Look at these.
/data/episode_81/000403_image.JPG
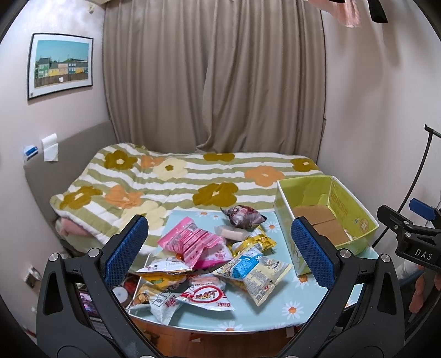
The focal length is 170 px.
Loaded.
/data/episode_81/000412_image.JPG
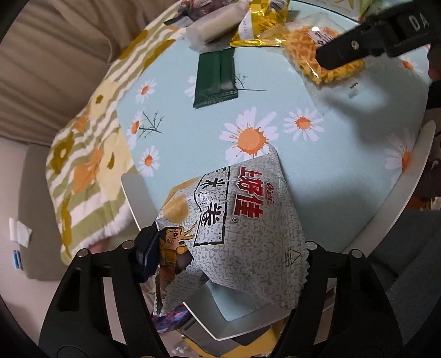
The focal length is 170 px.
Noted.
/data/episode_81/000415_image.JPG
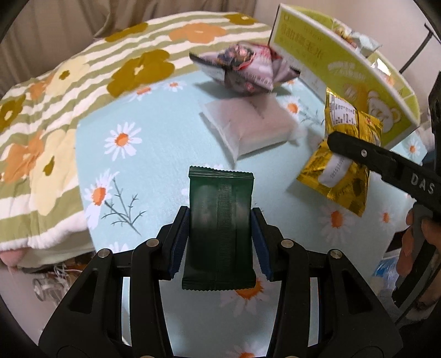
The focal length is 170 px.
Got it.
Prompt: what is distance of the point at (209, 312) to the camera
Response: I'd estimate 12.0 cm.

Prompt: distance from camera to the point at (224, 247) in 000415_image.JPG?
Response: Maybe 10.6 cm.

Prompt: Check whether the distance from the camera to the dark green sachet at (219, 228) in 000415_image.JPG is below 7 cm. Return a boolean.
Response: False

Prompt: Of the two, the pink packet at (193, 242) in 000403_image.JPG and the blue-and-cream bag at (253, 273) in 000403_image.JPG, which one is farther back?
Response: The pink packet.

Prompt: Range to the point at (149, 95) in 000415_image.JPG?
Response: 21.8 cm from the camera.

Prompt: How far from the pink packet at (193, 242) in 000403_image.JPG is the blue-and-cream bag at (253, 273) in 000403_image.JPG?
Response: I'd say 15.4 cm.

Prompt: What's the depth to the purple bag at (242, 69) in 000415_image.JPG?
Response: I'd say 16.0 cm.

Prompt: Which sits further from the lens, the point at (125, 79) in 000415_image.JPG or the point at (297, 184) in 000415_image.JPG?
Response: The point at (125, 79) in 000415_image.JPG is deeper.

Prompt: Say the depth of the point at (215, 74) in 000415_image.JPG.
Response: I'd say 19.0 cm.

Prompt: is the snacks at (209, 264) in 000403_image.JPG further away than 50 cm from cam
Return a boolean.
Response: False

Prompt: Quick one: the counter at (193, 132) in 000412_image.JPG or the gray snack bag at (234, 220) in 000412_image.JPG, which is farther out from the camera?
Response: The more distant is the counter.

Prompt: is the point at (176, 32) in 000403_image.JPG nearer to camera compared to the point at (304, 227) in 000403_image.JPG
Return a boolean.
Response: False

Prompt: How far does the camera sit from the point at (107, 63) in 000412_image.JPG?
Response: About 92.3 cm.

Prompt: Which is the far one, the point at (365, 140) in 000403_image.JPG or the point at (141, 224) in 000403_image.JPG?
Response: It's the point at (365, 140) in 000403_image.JPG.

